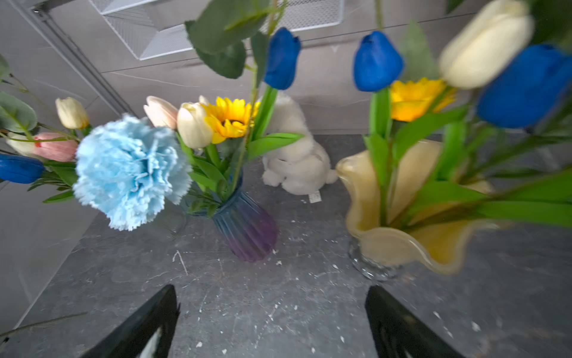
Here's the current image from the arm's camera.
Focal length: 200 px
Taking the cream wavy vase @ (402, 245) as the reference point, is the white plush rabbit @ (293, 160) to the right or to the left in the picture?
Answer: left
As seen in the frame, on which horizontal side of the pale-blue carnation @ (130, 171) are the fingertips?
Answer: right
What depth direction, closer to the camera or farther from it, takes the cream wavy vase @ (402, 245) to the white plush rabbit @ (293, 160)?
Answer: farther
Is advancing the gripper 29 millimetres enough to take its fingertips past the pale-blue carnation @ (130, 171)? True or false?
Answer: false
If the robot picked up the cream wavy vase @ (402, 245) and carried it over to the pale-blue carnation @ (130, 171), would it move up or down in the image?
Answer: up
